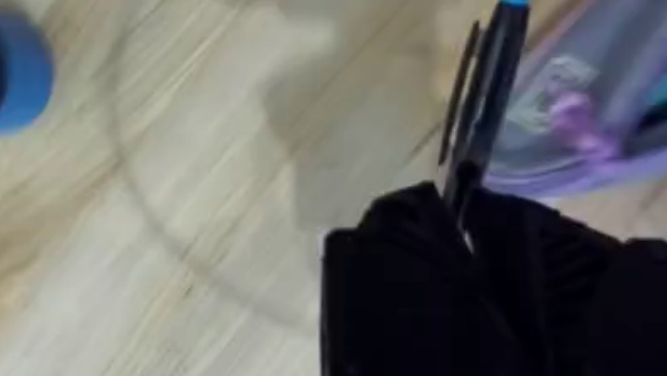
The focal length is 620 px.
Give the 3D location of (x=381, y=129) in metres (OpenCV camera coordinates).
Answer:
(0.030, -0.036, 0.379)

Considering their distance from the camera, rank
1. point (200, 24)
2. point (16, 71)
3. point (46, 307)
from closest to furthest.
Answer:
point (16, 71)
point (200, 24)
point (46, 307)

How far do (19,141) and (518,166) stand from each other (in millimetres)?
296

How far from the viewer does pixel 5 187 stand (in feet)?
1.246

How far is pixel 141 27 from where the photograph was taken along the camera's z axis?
36.6 cm

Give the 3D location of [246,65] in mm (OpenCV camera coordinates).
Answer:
(-53, -75, 371)

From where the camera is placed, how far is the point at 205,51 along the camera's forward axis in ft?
1.210

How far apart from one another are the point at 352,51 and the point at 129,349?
0.237 meters

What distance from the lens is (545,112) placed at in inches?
12.43

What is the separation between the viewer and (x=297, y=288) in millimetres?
394

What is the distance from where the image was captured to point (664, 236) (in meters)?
0.394

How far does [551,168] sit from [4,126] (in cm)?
30.1

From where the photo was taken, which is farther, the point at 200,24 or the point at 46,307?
the point at 46,307

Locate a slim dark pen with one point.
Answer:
(483,85)

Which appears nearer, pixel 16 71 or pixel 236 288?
pixel 16 71

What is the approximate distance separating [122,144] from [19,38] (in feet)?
0.274

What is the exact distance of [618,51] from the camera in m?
0.308

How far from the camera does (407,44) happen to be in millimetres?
371
